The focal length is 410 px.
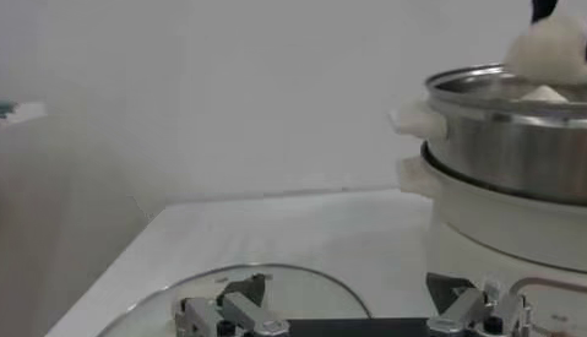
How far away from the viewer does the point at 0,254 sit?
0.842 m

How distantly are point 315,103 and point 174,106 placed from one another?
24.1 centimetres

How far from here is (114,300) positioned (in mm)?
493

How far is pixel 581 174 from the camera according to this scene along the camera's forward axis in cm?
26.2

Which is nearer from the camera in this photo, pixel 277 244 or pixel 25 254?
pixel 277 244

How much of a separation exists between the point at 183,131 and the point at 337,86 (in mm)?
280

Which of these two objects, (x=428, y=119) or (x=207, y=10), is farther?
(x=207, y=10)

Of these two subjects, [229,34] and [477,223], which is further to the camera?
[229,34]

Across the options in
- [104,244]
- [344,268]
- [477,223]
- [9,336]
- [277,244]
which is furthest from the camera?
[9,336]

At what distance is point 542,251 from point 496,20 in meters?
0.457

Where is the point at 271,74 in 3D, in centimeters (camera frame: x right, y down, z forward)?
(-3.5, -15.5, 68.2)

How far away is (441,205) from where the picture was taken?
1.240ft

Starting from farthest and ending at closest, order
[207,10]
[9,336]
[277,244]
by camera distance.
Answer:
[9,336] → [207,10] → [277,244]

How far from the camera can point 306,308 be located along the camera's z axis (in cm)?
42.6

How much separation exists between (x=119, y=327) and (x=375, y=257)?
309 mm

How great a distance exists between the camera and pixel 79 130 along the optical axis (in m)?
0.743

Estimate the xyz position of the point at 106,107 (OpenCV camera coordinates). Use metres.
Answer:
(-0.321, -0.104, 0.725)

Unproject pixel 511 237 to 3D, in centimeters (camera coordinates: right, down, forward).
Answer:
(17.5, 5.5, 30.9)

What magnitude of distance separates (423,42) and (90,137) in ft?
1.955

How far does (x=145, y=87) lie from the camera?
707 millimetres

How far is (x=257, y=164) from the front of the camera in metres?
0.736

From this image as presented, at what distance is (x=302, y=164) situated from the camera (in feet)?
2.390

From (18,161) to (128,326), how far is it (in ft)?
1.623
